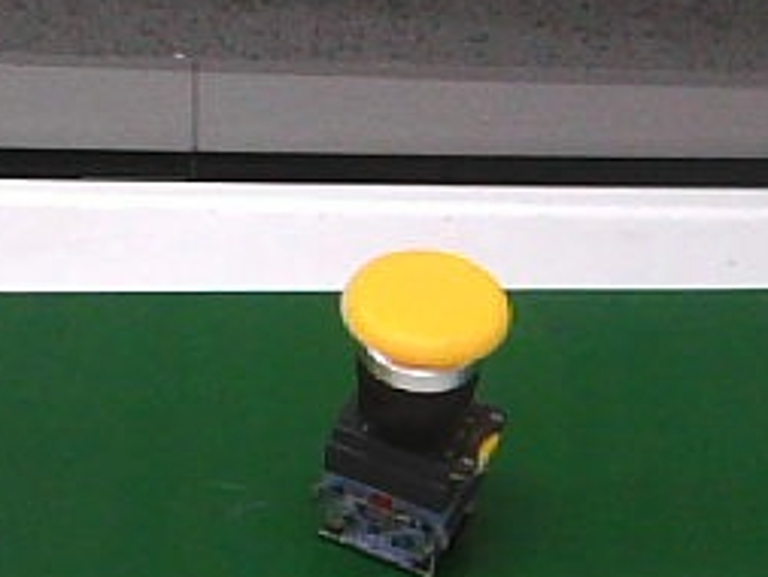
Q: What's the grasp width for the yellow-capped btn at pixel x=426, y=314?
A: 3.9 cm.
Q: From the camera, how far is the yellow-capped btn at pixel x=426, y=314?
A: 32.1 cm.
